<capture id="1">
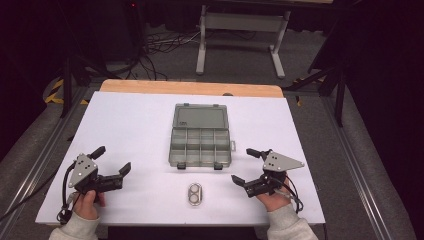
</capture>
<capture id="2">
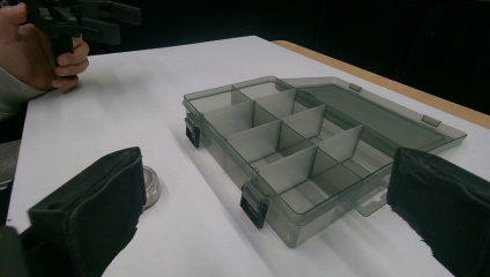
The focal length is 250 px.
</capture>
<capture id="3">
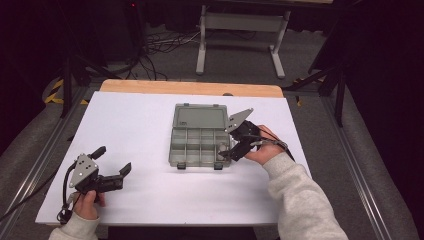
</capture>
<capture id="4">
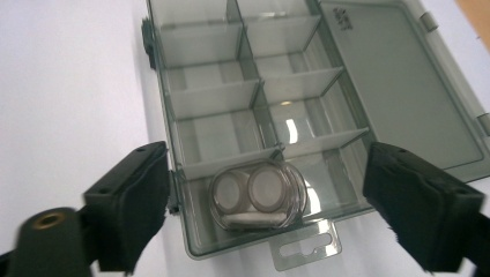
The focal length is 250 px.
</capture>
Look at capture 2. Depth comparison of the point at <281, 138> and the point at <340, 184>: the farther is the point at <281, 138>.
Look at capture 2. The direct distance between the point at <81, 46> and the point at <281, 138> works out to 31.4 centimetres.
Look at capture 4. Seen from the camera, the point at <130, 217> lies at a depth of 6.6 centimetres.
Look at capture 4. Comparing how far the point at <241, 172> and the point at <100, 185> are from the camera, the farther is the point at <241, 172>.
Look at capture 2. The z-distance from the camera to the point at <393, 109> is 34.6 centimetres.
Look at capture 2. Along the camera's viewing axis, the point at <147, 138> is 28.8 centimetres out.
